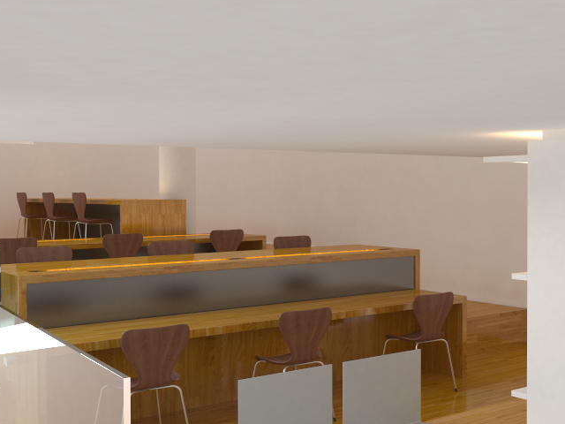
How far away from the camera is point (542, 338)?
2115 millimetres

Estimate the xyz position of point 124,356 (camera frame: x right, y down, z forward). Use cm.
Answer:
(-95, 87, 472)

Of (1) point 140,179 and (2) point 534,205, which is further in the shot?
(1) point 140,179

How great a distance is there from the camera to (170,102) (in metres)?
1.42

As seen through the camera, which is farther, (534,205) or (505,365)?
(505,365)

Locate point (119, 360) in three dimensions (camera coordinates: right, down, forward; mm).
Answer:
(-979, 894, 4712)

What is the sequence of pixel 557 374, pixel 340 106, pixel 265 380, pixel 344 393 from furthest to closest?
pixel 344 393, pixel 265 380, pixel 557 374, pixel 340 106

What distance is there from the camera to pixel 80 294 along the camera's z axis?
461cm

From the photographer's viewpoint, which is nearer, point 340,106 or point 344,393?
point 340,106

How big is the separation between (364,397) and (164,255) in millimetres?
2701

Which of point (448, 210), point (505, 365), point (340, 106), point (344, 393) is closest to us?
point (340, 106)

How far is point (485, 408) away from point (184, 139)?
2.20 meters

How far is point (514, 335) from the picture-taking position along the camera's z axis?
274 inches

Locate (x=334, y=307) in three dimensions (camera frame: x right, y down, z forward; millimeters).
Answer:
(345, 640, 5239)

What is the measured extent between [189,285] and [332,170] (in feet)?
14.9

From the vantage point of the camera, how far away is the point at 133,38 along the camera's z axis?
0.83m

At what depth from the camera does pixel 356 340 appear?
5819 mm

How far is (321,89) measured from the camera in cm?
126

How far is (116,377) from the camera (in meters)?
2.66

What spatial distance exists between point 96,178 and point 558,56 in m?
11.3

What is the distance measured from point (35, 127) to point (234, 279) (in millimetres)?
3332

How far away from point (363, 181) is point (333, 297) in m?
3.33

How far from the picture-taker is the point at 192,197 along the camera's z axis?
915 centimetres
